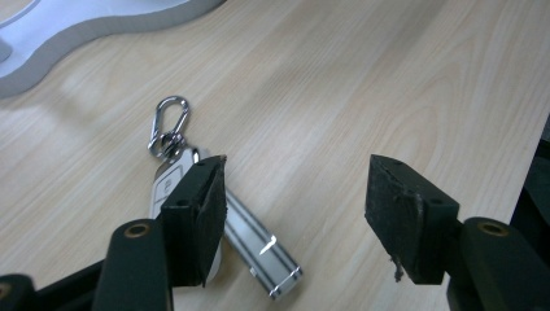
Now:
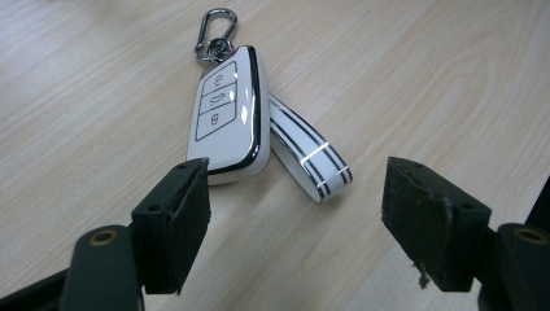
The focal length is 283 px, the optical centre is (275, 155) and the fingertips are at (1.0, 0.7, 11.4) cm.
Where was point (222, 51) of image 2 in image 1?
[174, 145]
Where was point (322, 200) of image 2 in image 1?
[276, 303]
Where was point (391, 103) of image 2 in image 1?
[344, 172]
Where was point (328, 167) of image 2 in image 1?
[279, 271]
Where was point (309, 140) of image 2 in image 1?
[258, 240]
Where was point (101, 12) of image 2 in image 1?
[61, 115]
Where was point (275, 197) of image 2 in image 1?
[236, 292]
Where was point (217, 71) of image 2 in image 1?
[167, 175]
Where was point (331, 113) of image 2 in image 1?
[286, 193]
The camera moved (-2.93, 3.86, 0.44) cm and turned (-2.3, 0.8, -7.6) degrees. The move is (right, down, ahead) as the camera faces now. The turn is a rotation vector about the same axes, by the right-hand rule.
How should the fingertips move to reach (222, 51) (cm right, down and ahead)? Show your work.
Same point in image 1: (174, 145)
Lens distortion: small
Without the rotation = (174, 145) rotated by (2.3, -0.8, 7.6) degrees = (172, 120)
Parallax in y = 120 − 51 = 69 px
Pixels from centre = 120 − 155 = -35 px
Depth = (focal length × move down − pixels from centre × move ahead) / parallax = (283 × 3.86 − (-35) × 0.44) / 69 = (1092.38 − (-15.4)) / 69 = 1107.78 / 69 = 16.1 cm
Right of the camera = (x − centre x) × depth / focal length = (222 − 275) × 16.1 / 283 = -3.0 cm
Down from the camera = (y − centre y) × depth / focal length = (51 − 155) × 16.1 / 283 = -5.9 cm
Offset = (right, down, depth) − fingertips = (-3.0, -5.9, 16.1) − (1.0, 0.7, 11.4) = (-4.0, -6.6, 4.7) cm
Would closing now pinch that exact spot? no
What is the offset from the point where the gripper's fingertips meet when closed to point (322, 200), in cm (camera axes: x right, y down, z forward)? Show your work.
Same point in image 1: (276, 303)
Lens distortion: small
Without the rotation = (276, 303) rotated by (2.3, -0.8, 7.6) degrees = (254, 288)
Parallax in y = 288 − 200 = 88 px
Pixels from centre = 288 − 155 = 133 px
Depth = (focal length × move down − pixels from centre × move ahead) / parallax = (283 × 3.86 − 133 × 0.44) / 88 = (1092.38 − 58.52) / 88 = 1033.86 / 88 = 11.7 cm
Right of the camera = (x − centre x) × depth / focal length = (322 − 275) × 11.7 / 283 = 1.9 cm
Down from the camera = (y − centre y) × depth / focal length = (200 − 155) × 11.7 / 283 = 1.9 cm
Offset = (right, down, depth) − fingertips = (1.9, 1.9, 11.7) − (1.0, 0.7, 11.4) = (0.9, 1.2, 0.3) cm
Would closing now pinch that exact spot? maybe
